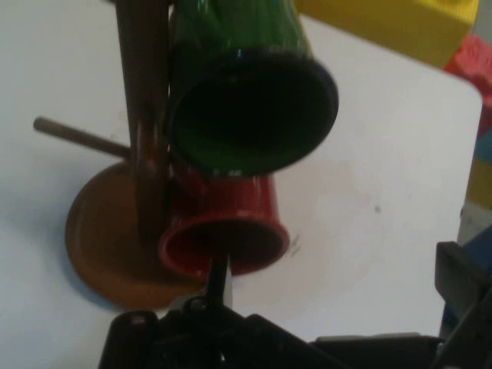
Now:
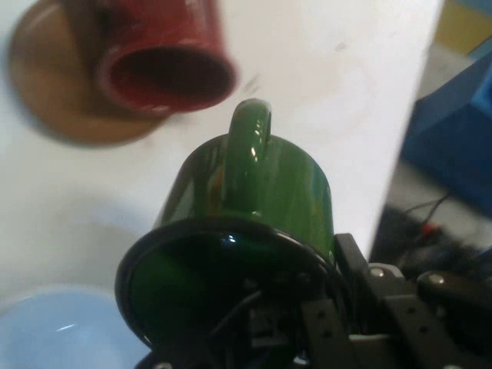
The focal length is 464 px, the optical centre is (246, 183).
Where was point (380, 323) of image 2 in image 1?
on the gripper
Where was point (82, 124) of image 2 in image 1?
[130, 288]
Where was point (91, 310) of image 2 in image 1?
out of view
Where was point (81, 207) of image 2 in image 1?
out of view
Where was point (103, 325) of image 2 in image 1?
out of view
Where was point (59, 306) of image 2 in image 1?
out of view
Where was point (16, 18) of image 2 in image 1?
[77, 189]
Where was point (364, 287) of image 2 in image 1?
on the gripper
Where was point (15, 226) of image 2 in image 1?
out of view
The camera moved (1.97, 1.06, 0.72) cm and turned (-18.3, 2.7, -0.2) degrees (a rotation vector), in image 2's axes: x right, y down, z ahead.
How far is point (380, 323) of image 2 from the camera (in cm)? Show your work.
Match in image 1: it moves with the camera, so can't triangulate
Depth by eye ≈ 12.0 cm
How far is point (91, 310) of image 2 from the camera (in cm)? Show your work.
Match in image 1: out of view, so can't triangulate
Depth by eye ≈ 37.4 cm
